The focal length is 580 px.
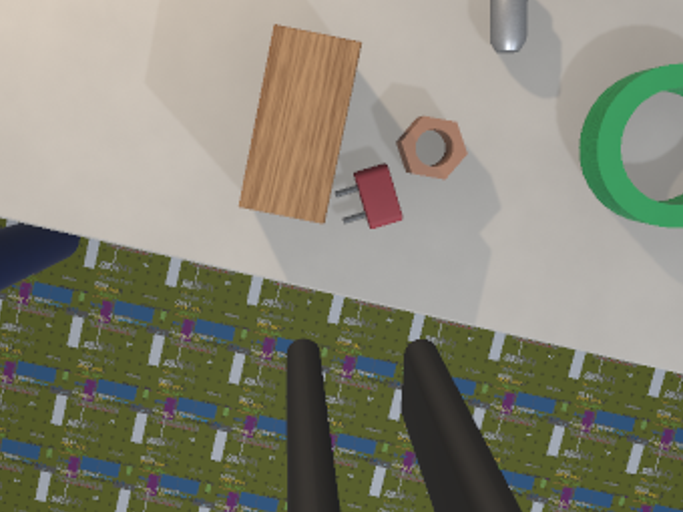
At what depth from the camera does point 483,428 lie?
122.2cm

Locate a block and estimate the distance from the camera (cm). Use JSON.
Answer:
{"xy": [300, 123], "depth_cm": 32.6}

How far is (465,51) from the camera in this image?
15.48 inches

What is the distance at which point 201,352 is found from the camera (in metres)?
1.143

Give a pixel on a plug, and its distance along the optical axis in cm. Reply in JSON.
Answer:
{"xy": [509, 13], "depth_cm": 36.9}

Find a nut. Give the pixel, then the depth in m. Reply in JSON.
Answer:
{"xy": [448, 141], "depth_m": 0.391}

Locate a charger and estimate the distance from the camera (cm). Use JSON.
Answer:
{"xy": [374, 197], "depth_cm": 39.2}

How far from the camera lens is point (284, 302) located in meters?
1.139

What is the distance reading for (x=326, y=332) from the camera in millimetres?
1158

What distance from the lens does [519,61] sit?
398 millimetres
